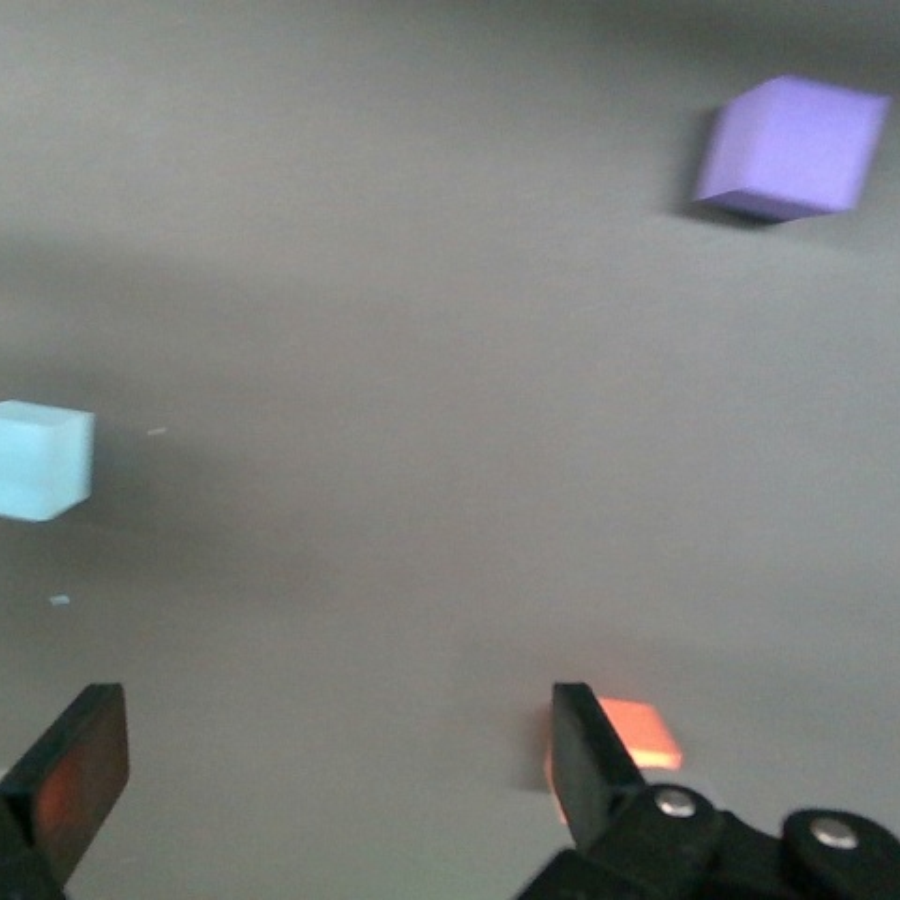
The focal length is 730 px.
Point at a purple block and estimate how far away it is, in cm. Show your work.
Location: (794, 141)
Opposite edges: (716, 127), (868, 170)
Apparent span = √((868 − 716)² + (170 − 127)²) = 158 px
Actual span ≈ 8.9 cm
Distance from the camera = focal length × actual span / apparent span = 730 × 8.9 / 158 = 41.1 cm
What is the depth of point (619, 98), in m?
0.446
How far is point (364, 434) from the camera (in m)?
0.496
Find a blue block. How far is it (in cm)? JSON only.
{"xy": [23, 454], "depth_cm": 44.3}
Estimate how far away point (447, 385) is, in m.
0.487
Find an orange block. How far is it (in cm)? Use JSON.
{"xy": [640, 726], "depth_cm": 50.6}
